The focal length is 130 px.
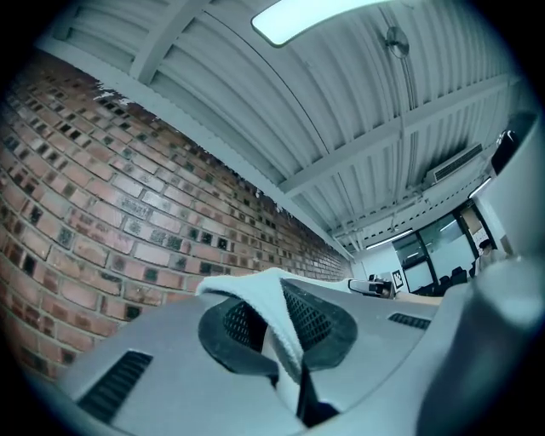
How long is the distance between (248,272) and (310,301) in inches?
22.13

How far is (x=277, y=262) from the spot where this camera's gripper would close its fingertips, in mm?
708

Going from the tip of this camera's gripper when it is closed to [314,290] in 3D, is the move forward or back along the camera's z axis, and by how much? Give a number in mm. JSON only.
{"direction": "back", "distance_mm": 29}

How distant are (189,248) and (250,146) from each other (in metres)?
1.07

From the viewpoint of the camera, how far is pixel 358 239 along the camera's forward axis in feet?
8.29

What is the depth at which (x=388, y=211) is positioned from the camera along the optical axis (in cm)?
180.1

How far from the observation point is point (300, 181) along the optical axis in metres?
1.33

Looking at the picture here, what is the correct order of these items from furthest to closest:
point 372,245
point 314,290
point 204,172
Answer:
point 372,245, point 204,172, point 314,290

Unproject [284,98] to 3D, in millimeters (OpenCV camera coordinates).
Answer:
(108, -914, 780)

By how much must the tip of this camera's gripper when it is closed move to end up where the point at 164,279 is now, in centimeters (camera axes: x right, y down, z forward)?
(-33.3, 14.1, 19.5)

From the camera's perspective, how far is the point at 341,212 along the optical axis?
2.10 meters

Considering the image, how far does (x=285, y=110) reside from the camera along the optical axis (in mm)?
861

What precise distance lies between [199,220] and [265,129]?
95.9cm

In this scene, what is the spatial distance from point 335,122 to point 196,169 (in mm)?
1209

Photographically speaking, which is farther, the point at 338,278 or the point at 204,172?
the point at 338,278

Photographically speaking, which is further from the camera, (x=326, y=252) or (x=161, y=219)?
(x=326, y=252)

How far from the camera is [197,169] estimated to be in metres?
0.57

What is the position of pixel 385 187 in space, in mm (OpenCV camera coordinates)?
(1806, -457, 1610)

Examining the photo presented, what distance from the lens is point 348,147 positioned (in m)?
1.06

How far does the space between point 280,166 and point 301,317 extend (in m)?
1.41

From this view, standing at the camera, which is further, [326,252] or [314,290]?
[326,252]

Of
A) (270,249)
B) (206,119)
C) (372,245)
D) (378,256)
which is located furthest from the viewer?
(378,256)

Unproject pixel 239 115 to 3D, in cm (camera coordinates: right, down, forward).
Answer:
(-25.3, -82.6, 87.2)

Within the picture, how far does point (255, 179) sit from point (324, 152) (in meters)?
0.79

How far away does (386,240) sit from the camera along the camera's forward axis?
2452 mm

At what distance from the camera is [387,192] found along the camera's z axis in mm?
1698

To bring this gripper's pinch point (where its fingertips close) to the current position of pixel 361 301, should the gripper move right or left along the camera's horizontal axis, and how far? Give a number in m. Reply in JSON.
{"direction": "right", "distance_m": 0.045}
